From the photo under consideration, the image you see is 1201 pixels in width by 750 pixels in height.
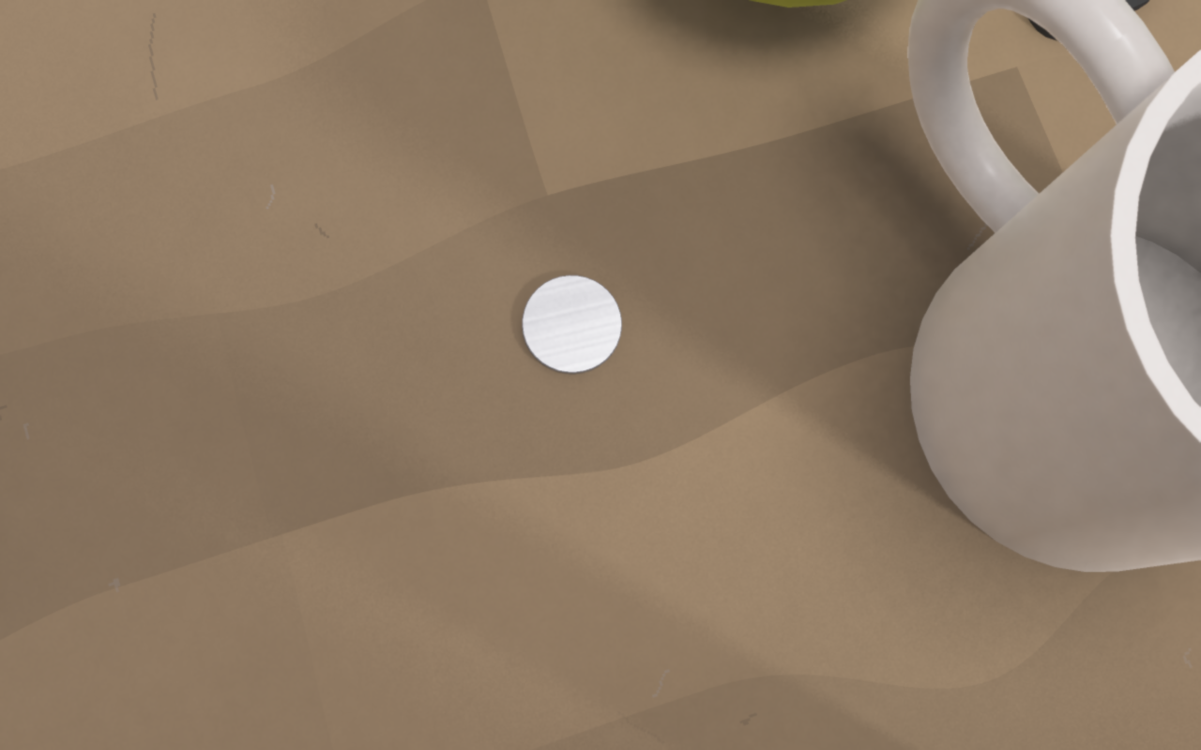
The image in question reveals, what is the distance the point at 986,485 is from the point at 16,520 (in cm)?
17.2

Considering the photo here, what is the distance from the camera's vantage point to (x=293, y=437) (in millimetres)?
286

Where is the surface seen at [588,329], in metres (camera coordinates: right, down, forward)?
(-0.002, -0.008, 0.290)

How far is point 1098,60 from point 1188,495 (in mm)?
60

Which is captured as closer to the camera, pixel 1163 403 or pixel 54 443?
pixel 1163 403

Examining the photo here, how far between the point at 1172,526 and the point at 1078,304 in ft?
0.131

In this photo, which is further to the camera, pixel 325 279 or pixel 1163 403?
pixel 325 279

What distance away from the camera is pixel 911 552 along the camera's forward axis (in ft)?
0.944

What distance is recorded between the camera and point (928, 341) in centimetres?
28.3

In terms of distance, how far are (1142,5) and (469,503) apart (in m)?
0.163

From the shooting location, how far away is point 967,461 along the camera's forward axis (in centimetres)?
26.9

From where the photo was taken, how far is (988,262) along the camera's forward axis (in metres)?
0.255

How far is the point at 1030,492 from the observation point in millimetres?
251

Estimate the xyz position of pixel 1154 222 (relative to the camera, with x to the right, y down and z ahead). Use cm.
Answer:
(10.2, -2.8, 28.7)

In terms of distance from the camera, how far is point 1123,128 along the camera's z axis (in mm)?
204

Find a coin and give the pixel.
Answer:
(571, 324)

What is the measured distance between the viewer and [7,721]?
0.903 ft

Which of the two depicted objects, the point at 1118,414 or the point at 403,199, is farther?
the point at 403,199
